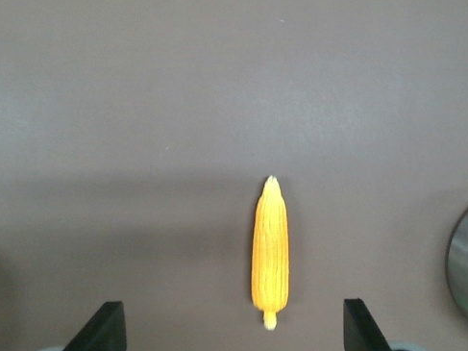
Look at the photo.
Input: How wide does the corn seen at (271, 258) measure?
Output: Approximately 0.046 m
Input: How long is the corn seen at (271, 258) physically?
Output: Approximately 0.216 m
